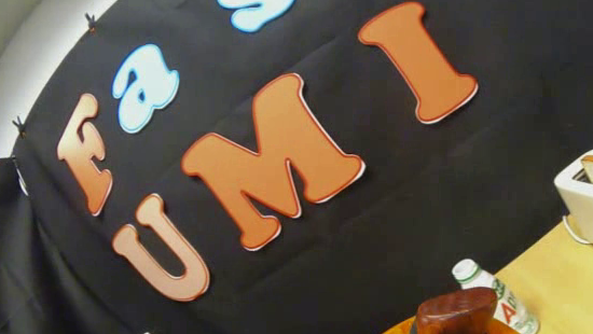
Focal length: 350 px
[request] what is distance of the bottle at (514,312) to the camera
[reply] 38.9 centimeters
[request] Which object has the greater depth, the surface at (534,44) or the wooden spoon at (452,329)?
[reply] The surface at (534,44)
[request] What's the z-distance of the surface at (266,77) from the camera?
[reply] 80.0 centimeters
[request] How far does the surface at (532,96) lie from the point of view of this shot?
[reply] 63.8 centimeters
[request] What's the depth of the surface at (211,49) in this frame?
[reply] 83.6 centimeters
[request] The surface at (252,262) is how far from the camera?
[reply] 84.8 centimeters
